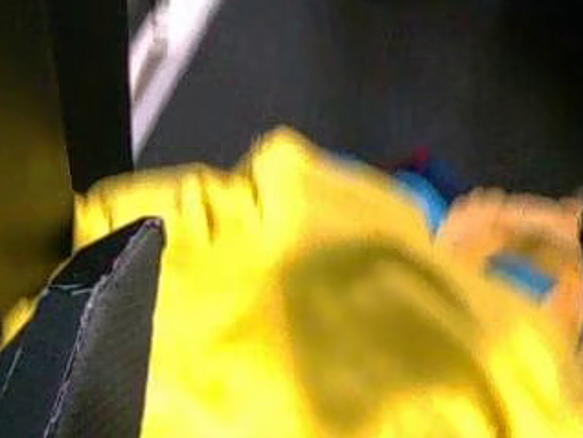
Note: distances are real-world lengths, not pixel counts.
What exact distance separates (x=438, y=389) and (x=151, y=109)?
33.95 inches

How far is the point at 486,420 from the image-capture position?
10.69 inches

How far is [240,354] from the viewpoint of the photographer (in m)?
0.301

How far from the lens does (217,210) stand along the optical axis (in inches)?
12.95

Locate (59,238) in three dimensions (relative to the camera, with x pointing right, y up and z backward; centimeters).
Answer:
(-11.6, -1.0, -37.6)

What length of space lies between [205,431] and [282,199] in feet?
0.338

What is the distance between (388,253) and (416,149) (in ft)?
2.841

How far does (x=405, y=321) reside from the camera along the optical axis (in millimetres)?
290

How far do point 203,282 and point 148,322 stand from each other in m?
0.209

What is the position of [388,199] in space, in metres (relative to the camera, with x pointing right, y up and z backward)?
(0.041, 0.008, -0.321)

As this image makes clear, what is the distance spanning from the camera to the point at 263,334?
0.305 m

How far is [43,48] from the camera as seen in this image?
0.987 ft

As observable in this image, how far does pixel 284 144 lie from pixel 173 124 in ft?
2.435

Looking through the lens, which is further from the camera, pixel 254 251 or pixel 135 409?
pixel 254 251

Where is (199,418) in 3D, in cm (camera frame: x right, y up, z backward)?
(-3.5, -7.5, -28.1)

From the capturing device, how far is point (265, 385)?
0.294 meters

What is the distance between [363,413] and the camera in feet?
0.929

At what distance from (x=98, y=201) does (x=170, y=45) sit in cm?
85.7

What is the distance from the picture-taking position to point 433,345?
28.4cm
